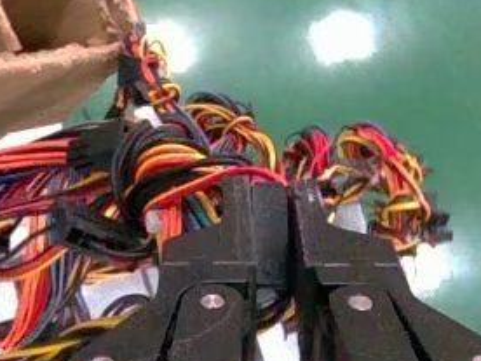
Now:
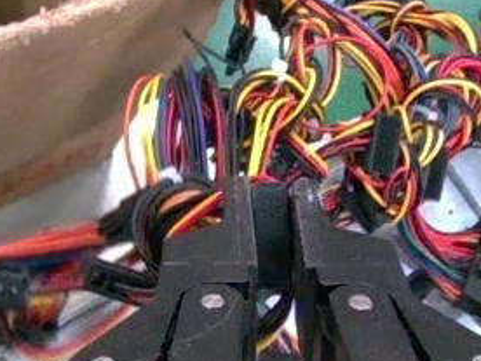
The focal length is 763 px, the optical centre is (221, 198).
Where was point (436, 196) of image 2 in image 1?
hidden
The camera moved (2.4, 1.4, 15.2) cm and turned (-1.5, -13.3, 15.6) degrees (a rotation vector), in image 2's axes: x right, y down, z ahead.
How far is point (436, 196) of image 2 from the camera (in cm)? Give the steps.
In image 1: hidden, so can't triangulate
Estimated depth: about 33.0 cm
